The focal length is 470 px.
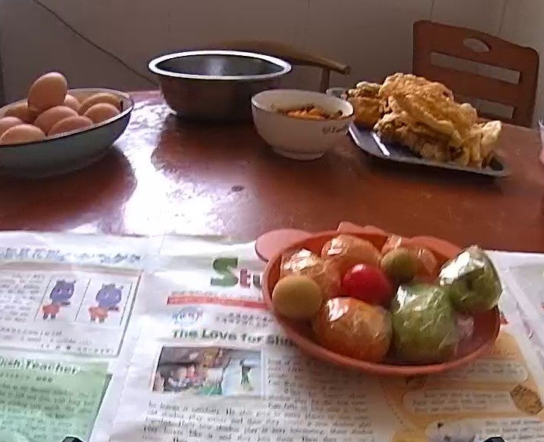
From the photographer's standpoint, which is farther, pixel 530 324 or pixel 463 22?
pixel 463 22

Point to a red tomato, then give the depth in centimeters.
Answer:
(364, 281), 27.8 centimeters

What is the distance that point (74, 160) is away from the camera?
1.483 feet

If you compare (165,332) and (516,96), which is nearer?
(165,332)

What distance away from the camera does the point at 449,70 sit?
1.198 m

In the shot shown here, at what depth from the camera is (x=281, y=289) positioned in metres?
0.258

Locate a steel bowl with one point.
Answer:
(219, 77)

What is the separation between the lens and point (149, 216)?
39.5 centimetres

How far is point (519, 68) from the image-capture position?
3.956 feet

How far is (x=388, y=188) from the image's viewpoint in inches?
19.03

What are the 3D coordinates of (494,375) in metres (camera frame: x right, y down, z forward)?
(0.146, 0.095, 0.267)

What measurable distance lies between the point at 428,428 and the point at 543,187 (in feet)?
1.556

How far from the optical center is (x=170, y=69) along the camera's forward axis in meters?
0.640

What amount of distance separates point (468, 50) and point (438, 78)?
5.58 inches

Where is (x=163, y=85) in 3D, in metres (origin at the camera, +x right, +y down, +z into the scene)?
(-0.138, -0.179, 0.578)

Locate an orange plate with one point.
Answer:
(478, 345)

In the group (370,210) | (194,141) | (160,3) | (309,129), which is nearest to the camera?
(370,210)

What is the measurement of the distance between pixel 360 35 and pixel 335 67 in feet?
0.648

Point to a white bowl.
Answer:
[300, 118]

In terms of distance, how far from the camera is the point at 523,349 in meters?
0.289

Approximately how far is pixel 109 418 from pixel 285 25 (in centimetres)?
127.5
